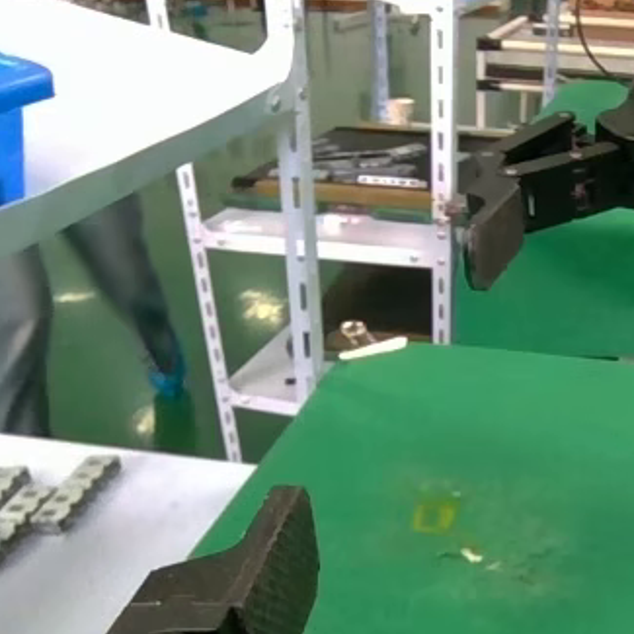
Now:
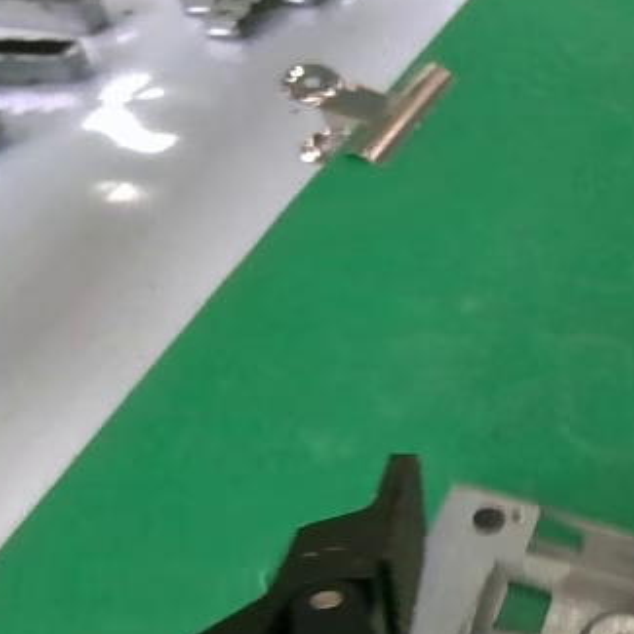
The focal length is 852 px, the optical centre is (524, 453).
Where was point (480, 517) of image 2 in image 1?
out of view
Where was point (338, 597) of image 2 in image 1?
on the gripper
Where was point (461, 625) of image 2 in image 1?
out of view
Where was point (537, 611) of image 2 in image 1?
out of view
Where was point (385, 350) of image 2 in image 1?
out of view
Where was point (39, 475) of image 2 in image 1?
out of view
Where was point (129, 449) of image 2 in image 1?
out of view
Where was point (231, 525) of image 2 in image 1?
out of view
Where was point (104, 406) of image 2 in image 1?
out of view
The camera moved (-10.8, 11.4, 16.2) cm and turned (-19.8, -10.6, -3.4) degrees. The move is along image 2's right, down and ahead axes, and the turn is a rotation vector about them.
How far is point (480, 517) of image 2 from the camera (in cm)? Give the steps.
In image 1: out of view, so can't triangulate
Depth ≈ 24.3 cm
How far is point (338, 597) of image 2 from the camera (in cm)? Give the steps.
In image 1: it moves with the camera, so can't triangulate
Depth ≈ 11.6 cm
